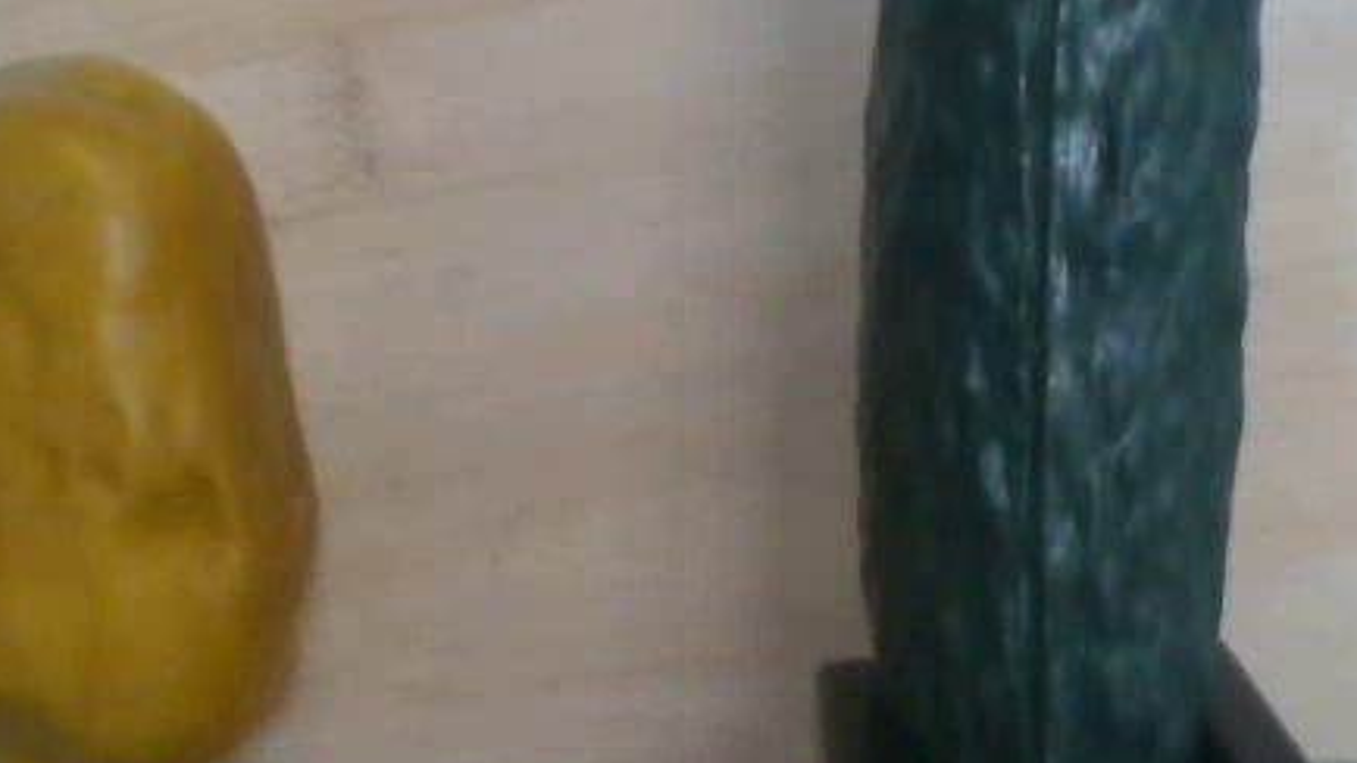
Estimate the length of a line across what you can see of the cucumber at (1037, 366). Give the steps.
Real span ~ 3.1 cm
Endpoints: (862, 357), (1240, 378)
Apparent span = sqrt((1240 - 862)**2 + (378 - 357)**2) = 379 px
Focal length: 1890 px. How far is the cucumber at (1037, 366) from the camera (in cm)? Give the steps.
Depth = focal length * real span / apparent span = 1890 * 3.1 / 379 = 15.5 cm
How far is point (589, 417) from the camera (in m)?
0.261
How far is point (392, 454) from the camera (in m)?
0.264
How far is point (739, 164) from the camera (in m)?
0.261
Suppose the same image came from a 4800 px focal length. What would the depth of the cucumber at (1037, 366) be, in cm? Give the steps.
Depth = focal length * real span / apparent span = 4800 * 3.1 / 379 = 39.3 cm
